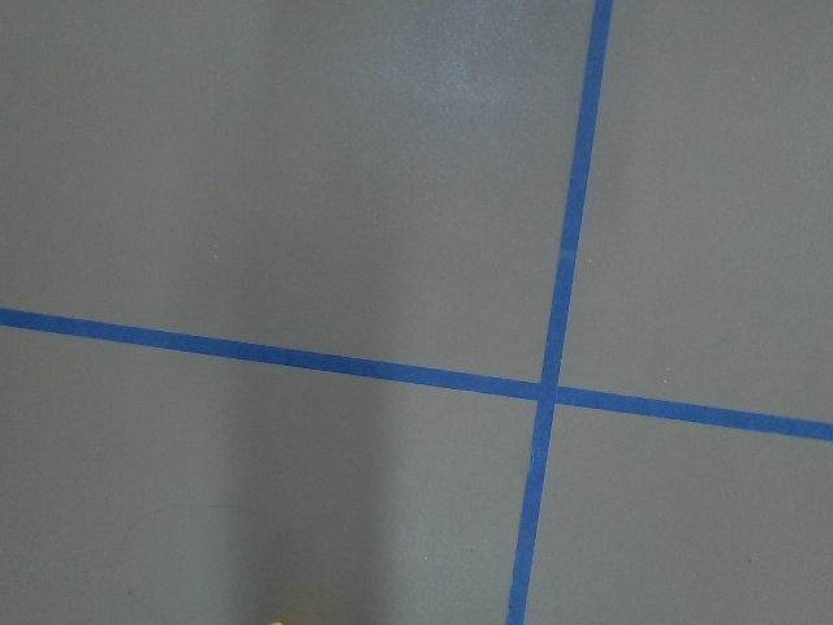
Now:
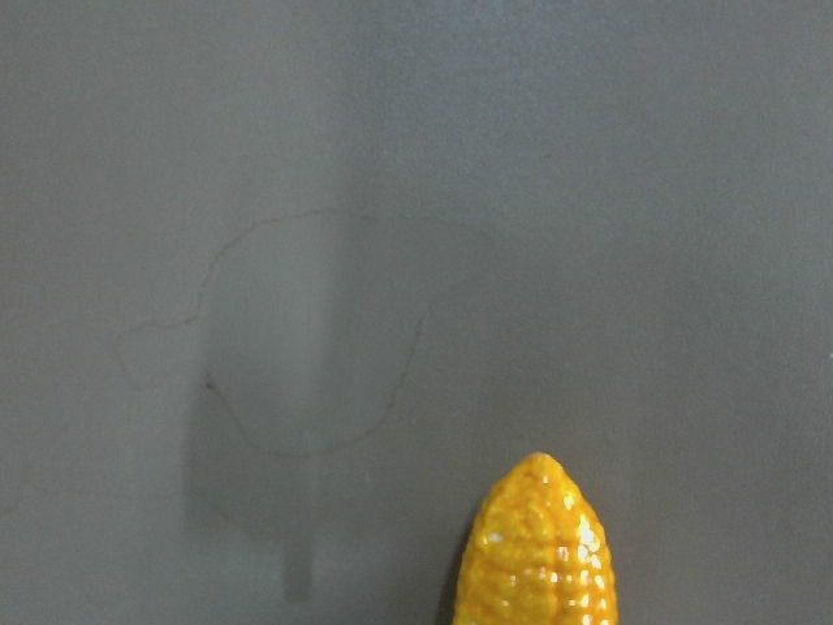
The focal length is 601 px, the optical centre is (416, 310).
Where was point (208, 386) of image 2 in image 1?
[127, 593]
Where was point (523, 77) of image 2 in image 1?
[266, 433]
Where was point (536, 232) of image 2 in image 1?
[279, 507]
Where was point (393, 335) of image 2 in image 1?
[214, 562]
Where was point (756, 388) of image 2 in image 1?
[394, 576]
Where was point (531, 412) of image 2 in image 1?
[284, 595]
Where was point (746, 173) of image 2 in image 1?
[379, 471]
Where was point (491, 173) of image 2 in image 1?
[254, 480]
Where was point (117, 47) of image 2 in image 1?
[70, 433]
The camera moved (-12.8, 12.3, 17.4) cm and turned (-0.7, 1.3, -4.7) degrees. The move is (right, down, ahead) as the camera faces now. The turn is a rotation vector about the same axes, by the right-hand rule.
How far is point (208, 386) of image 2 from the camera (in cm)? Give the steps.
In image 1: (127, 593)
Lens distortion: small
With the camera's turn undone = (127, 593) rotated by (0.7, -1.3, 4.7) degrees = (89, 562)
Disparity in y = 562 - 386 = 176 px
Pixels from centre = 562 - 310 = 252 px
Depth = (focal length · move down - pixels from centre · move ahead) / disparity = (601 · 12.3 - 252 · 17.4) / 176 = (7392.3 - 4384.8) / 176 = 3007.5 / 176 = 17.1 cm
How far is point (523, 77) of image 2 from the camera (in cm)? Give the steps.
In image 1: (266, 433)
Lens distortion: small
With the camera's turn undone = (266, 433) rotated by (0.7, -1.3, 4.7) degrees = (242, 413)
Disparity in y = 413 - 77 = 336 px
Pixels from centre = 413 - 310 = 103 px
Depth = (focal length · move down - pixels from centre · move ahead) / disparity = (601 · 12.3 - 103 · 17.4) / 336 = (7392.3 - 1792.2) / 336 = 5600.1 / 336 = 16.7 cm
